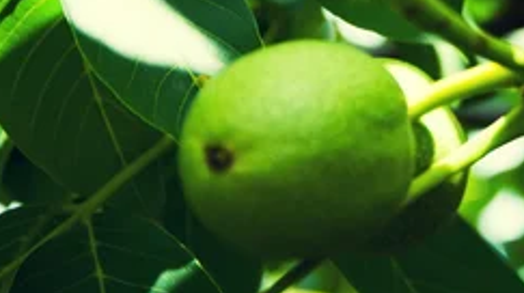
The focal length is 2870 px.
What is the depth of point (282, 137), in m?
0.524
